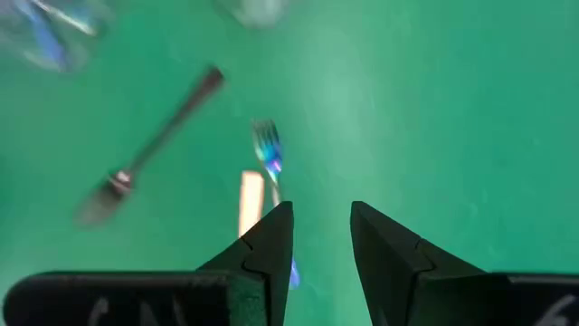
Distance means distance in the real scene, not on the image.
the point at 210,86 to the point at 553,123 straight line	36.7 centimeters.
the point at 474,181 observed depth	31.4 centimeters.
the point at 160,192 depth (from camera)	30.3 centimeters.
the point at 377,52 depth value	29.5 centimeters.
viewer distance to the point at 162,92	28.9 centimeters.
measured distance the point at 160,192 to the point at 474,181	33.7 centimeters.
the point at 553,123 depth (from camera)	31.1 centimeters.
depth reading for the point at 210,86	28.9 centimeters.
